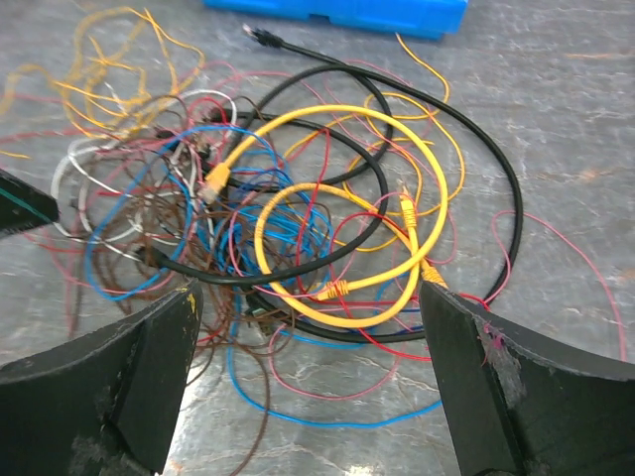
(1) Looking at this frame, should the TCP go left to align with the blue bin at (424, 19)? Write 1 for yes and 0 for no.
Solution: 0
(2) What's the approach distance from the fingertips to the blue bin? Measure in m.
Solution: approximately 0.354 metres
